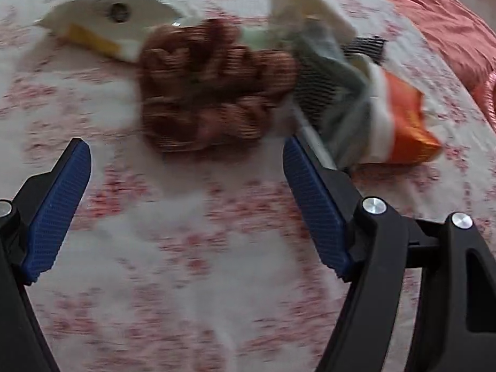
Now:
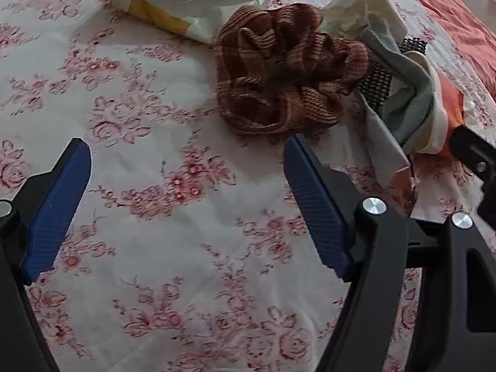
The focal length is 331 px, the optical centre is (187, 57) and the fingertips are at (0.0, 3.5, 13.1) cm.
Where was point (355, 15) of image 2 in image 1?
[288, 22]
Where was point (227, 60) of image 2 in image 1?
[145, 81]
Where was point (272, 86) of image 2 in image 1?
[195, 103]
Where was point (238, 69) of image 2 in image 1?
[153, 90]
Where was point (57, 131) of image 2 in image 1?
out of view
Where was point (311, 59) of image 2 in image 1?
[226, 74]
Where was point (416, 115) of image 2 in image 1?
[352, 123]
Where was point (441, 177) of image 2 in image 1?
[396, 185]
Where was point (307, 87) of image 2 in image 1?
[224, 103]
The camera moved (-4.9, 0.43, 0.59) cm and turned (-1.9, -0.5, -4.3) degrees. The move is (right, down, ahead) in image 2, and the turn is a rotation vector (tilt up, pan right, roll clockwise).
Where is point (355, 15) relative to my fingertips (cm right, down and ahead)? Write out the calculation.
Match in image 1: (288, 22)
Lens distortion: too large to triangulate
Estimated depth ≈ 22.3 cm
Right of the camera ≈ 12.5 cm
Down from the camera ≈ -3.2 cm
From the fingertips = (right, down, depth) - fingertips = (12.5, -3.2, 22.3) - (0.0, 3.5, 13.1) = (12.5, -6.7, 9.2) cm
Would closing now pinch that exact spot? no
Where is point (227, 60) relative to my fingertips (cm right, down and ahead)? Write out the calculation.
Match in image 1: (145, 81)
Lens distortion: small
Without the rotation = (145, 81) rotated by (1.9, 0.5, 4.3) degrees = (147, 67)
Shift in x = 147 - 227 = -80 px
Pixels from centre = 147 - 187 = -40 px
Depth = (focal length × move right - pixels from centre × move ahead) / shift = (331 × (-4.9) - (-40) × 0.59) / (-80) = (-1621.9 - (-23.6)) / (-80) = -1598.3 / (-80) = 20.0 cm
Right of the camera = (x - centre x) × depth / focal length = (227 - 187) × 20.0 / 331 = 2.4 cm
Down from the camera = (y - centre y) × depth / focal length = (60 - 57) × 20.0 / 331 = 0.2 cm
From the fingertips = (right, down, depth) - fingertips = (2.4, 0.2, 20.0) - (0.0, 3.5, 13.1) = (2.4, -3.3, 6.9) cm
Would closing now pinch that exact spot? no
